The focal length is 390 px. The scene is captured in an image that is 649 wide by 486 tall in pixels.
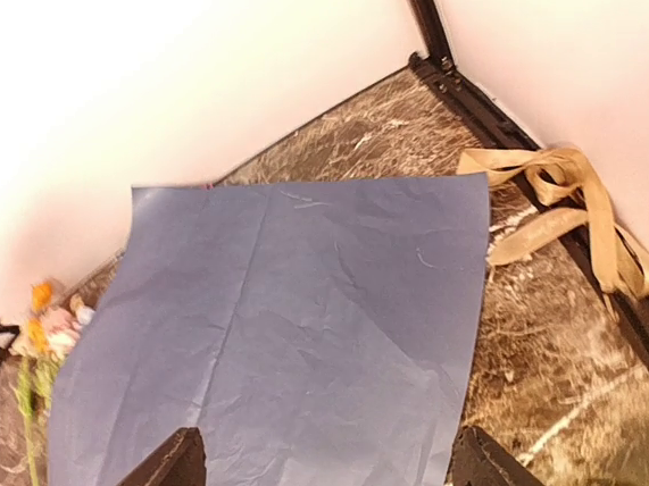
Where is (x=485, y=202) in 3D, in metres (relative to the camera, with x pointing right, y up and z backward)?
(0.156, 0.040, -0.355)

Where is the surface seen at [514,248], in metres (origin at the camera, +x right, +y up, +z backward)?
(0.171, -0.004, -0.322)

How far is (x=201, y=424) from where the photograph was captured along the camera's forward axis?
37.9cm

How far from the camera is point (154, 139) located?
0.524 meters

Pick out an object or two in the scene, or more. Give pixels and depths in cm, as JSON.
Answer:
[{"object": "tan ribbon", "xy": [558, 220], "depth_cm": 31.4}]

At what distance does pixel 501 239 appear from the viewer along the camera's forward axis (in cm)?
33.3

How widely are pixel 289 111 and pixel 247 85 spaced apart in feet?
0.259

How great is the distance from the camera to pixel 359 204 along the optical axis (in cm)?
42.7

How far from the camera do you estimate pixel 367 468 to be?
0.936 feet

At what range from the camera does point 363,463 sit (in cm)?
28.9

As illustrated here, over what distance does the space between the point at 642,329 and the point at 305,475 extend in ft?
1.054

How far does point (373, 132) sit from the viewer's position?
0.478 meters

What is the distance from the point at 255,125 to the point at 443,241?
345mm

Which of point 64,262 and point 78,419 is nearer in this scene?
point 78,419

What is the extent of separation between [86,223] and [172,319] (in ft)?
0.915

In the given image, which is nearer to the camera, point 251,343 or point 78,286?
point 251,343

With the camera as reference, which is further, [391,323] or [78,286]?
[78,286]

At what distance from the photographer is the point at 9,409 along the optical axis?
0.604 metres
